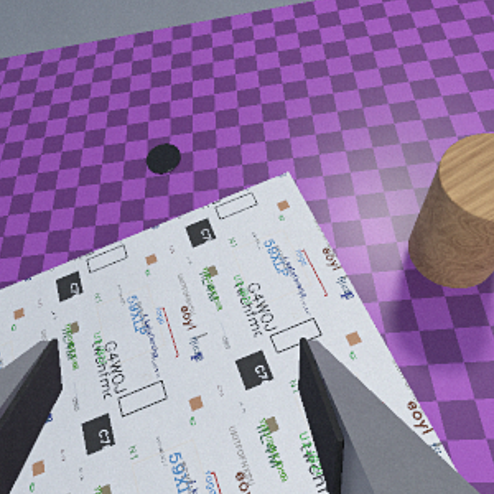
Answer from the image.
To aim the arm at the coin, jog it 2.4 cm left and 3.0 cm up.
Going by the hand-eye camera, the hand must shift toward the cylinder up.
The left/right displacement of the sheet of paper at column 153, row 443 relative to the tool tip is 2.0 cm left.
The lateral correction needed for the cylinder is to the right.
